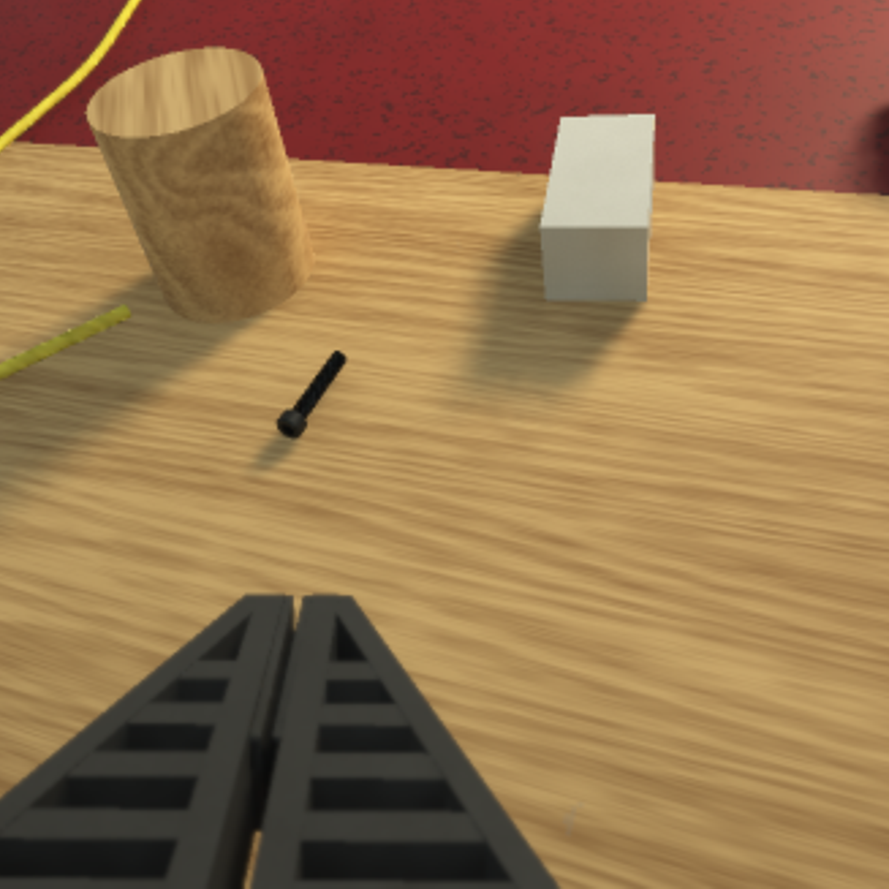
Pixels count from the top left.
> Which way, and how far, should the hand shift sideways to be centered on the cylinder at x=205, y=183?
1.3 inches to the left.
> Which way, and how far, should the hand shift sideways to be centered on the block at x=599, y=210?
2.2 inches to the right.
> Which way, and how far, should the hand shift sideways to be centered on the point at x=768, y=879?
2.5 inches to the right.
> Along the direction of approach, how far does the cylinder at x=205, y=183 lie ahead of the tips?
4.6 inches.
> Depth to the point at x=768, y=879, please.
5.2 inches.
